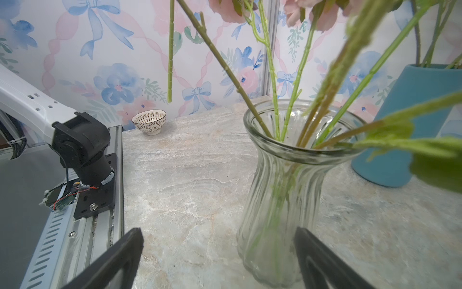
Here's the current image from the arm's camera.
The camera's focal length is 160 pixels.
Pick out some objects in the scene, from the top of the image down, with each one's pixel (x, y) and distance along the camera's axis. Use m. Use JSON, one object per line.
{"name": "pink flower", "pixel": [248, 78], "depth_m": 0.835}
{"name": "pink flower", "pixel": [140, 104], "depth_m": 0.655}
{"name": "pink flower", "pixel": [365, 108], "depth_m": 0.528}
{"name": "patterned bowl", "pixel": [150, 122], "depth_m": 0.518}
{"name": "clear glass vase", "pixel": [284, 196], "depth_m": 0.156}

